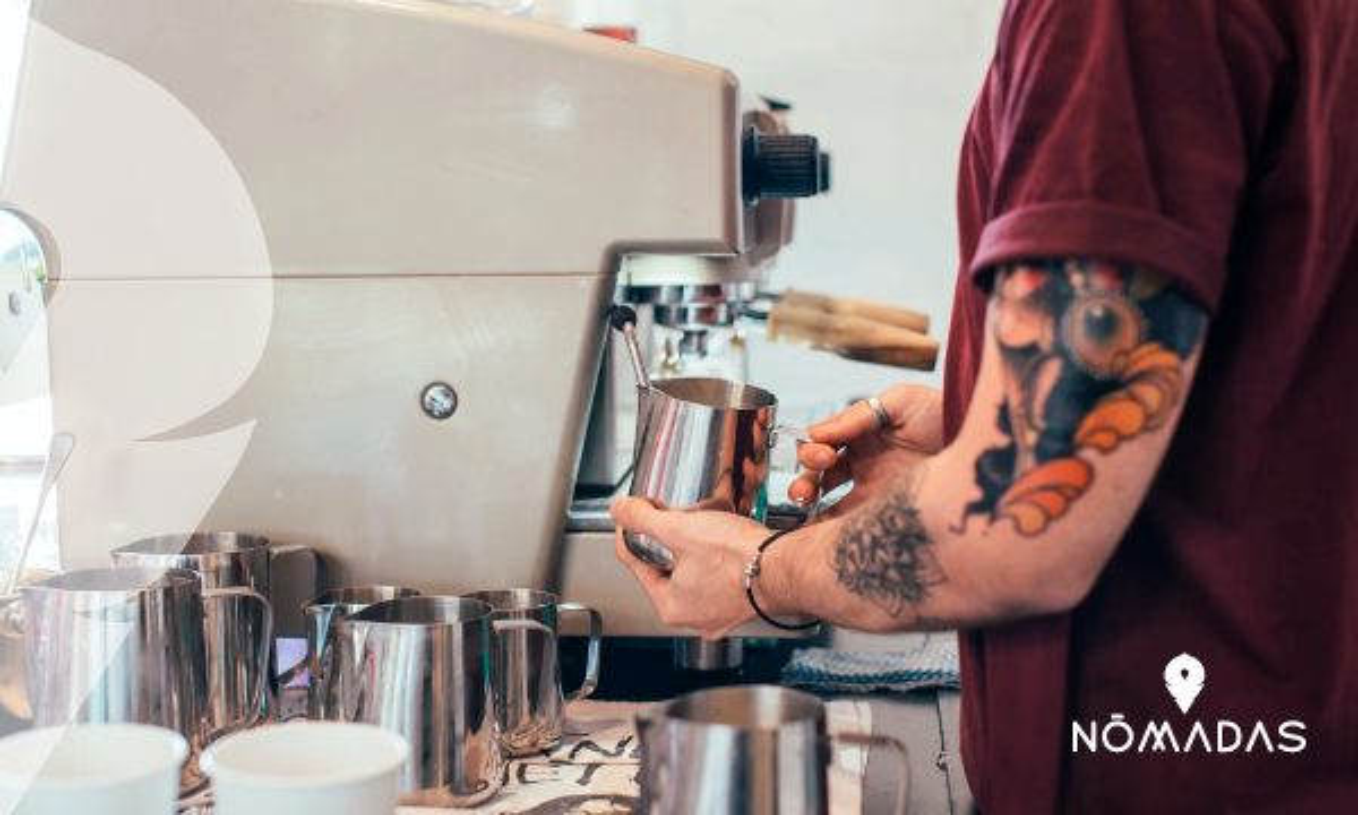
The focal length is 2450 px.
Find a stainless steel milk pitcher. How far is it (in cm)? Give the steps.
Pixel: (125, 650)
Opposite edges: (19, 623), (263, 684)
Apparent size = sqrt((263 - 19)^2 + (684 - 623)^2) = 252 px
Actual size: about 14.4 cm
Distance = focal length * actual size / apparent size = 2450 * 14.4 / 252 = 140.0 cm
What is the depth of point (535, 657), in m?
1.56
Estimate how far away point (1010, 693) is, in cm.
133.5
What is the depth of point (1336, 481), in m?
1.29
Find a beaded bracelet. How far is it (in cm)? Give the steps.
Pixel: (754, 576)
Opposite edges: (754, 551), (784, 630)
Apparent size = sqrt((784 - 754)^2 + (630 - 551)^2) = 85 px
Actual size: about 5.0 cm
Distance = focal length * actual size / apparent size = 2450 * 5.0 / 85 = 144.1 cm
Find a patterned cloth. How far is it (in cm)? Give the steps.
Pixel: (877, 668)
Opposite edges: (784, 673), (956, 664)
Apparent size = sqrt((956 - 784)^2 + (673 - 664)^2) = 172 px
Actual size: about 12.5 cm
Distance = focal length * actual size / apparent size = 2450 * 12.5 / 172 = 178.1 cm
